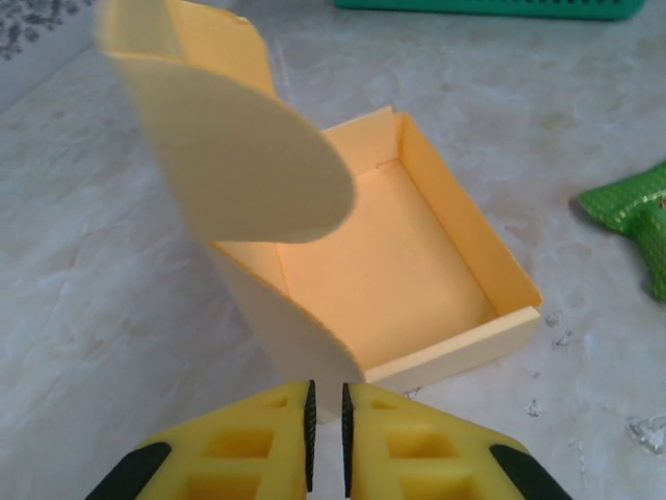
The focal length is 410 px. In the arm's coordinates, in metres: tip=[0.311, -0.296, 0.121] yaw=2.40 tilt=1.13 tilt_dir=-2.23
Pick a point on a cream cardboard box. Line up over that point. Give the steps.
Cream cardboard box: at (366, 271)
Going straight down, the gripper lands at: (368, 483)
Offset right in the image: about 0.005 m
Offset up in the image: about 0.107 m
Image right, in the arm's axes = (cos(yaw), sin(yaw)) = (cos(2.40), sin(2.40)) = (-0.737, 0.675)
Image up, in the arm's axes = (-sin(yaw), cos(yaw)) = (-0.675, -0.737)
Move = offset right * image right + offset up * image up = 0.005 * (-0.737, 0.675) + 0.107 * (-0.675, -0.737) = (-0.076, -0.075) m
New position = tip + move = (0.311, -0.296) + (-0.076, -0.075) = (0.235, -0.371) m
Length of the move = sqrt((-0.076)^2 + (-0.075)^2) = 0.107 m
Lined up before the move (within 0.02 m)? 0.107 >= 0.02, so no
